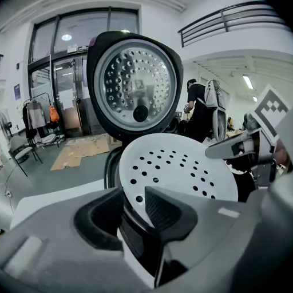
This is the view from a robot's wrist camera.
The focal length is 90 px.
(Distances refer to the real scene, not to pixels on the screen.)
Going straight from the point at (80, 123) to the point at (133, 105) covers 2.8 metres.
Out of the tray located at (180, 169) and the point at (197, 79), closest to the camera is the tray located at (180, 169).
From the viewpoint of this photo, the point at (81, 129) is 2.2 metres away.
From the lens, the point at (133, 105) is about 0.2 metres away.
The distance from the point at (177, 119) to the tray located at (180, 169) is 2.1 metres.
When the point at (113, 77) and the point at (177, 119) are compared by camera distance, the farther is the point at (177, 119).
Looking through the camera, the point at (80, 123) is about 2.1 metres away.
